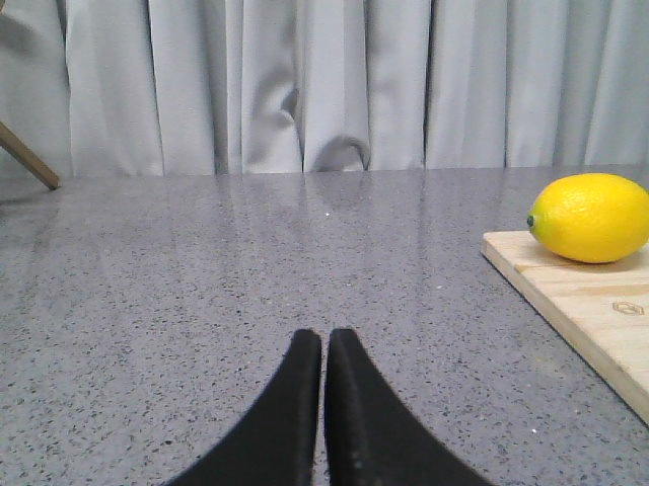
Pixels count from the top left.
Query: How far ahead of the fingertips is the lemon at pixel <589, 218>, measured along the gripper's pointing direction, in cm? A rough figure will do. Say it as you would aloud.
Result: Twenty-one centimetres
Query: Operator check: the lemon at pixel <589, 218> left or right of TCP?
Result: Right
